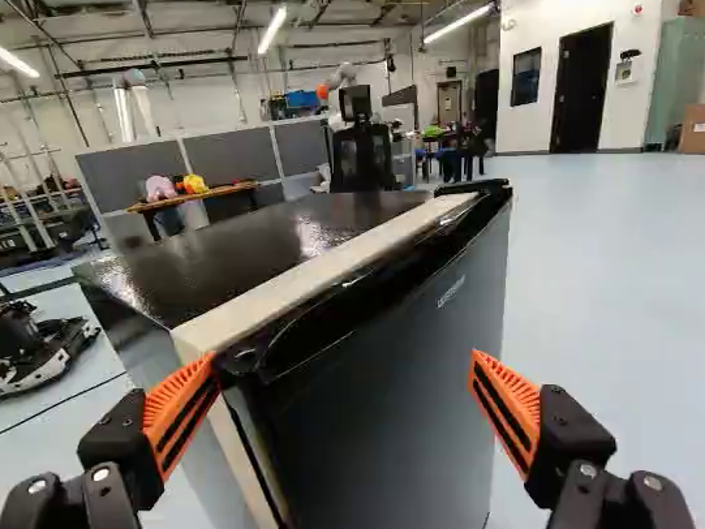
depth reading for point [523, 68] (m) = 6.56
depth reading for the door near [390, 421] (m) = 0.25
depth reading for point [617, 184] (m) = 3.71
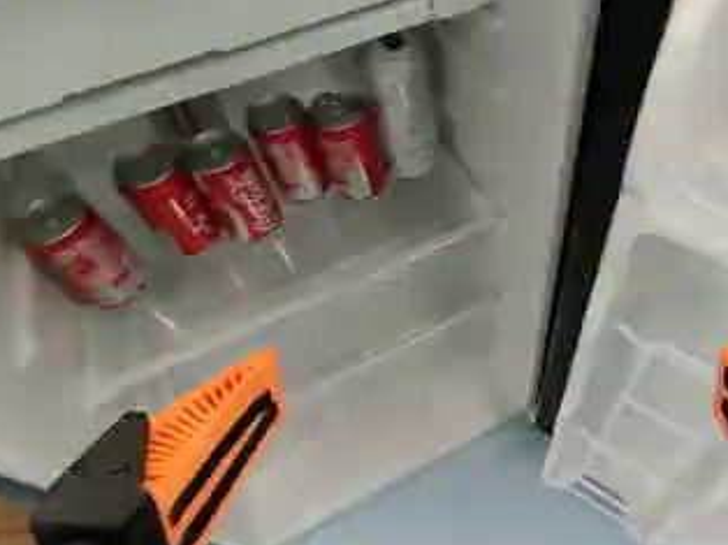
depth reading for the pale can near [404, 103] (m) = 0.51
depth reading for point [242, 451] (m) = 0.17
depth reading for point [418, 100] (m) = 0.51
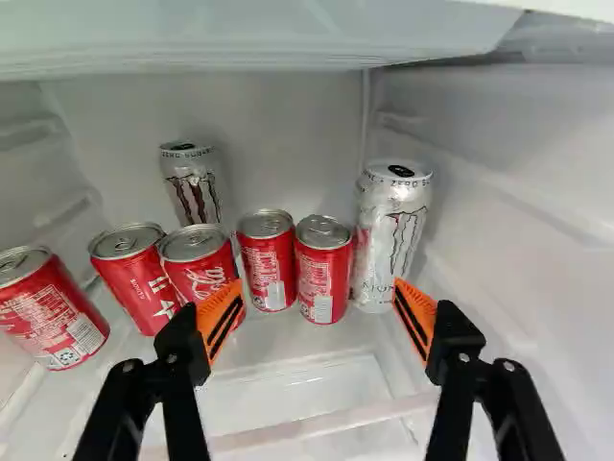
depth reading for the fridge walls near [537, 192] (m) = 0.13
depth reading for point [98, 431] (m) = 0.08
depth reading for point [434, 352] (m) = 0.12
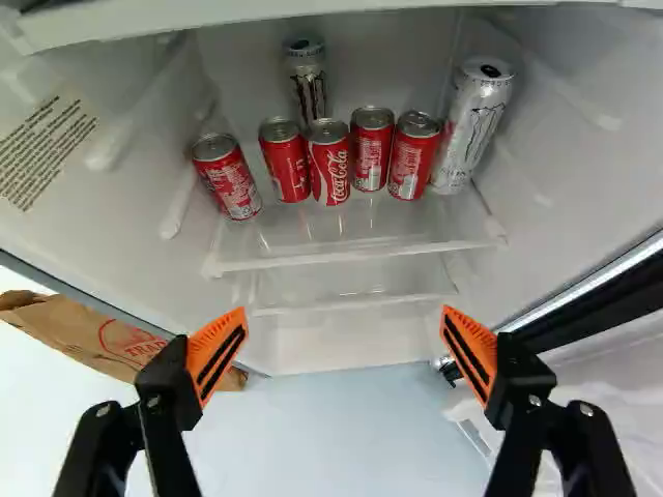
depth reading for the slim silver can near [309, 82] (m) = 0.32
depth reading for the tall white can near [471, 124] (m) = 0.28
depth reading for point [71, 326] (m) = 0.42
